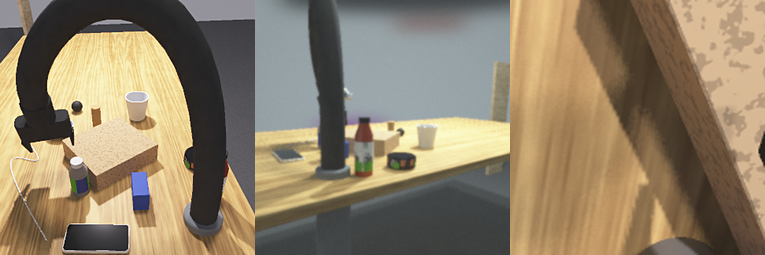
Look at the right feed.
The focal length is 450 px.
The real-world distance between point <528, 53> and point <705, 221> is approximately 0.113m.
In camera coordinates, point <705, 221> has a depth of 0.223m.
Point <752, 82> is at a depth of 0.137m.
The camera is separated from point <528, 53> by 0.173m.
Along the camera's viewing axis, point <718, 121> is 0.139m out.
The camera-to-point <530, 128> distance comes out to 0.185m.
